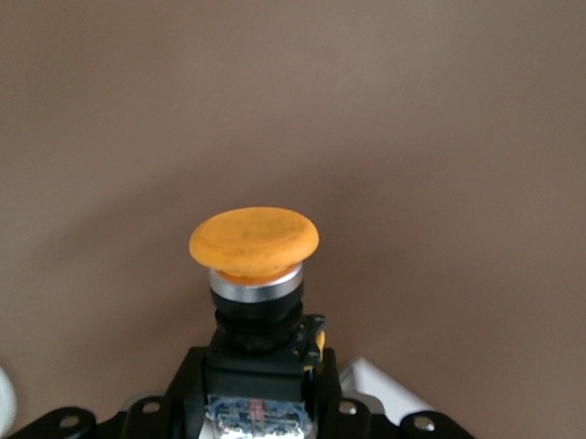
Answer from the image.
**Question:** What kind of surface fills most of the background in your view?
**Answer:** A plain brownish-beige surface

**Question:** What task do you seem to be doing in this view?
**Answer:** No clear task; possibly approaching or holding a push button

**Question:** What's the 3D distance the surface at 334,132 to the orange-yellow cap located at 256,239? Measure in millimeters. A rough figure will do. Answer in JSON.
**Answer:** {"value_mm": 322}

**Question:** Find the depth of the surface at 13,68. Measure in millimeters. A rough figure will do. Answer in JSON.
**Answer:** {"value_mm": 453}

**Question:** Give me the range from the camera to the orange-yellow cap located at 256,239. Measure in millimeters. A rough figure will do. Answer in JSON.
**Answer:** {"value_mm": 139}

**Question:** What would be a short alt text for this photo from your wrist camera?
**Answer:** Orange-yellow mushroom-shaped knob on a black mount

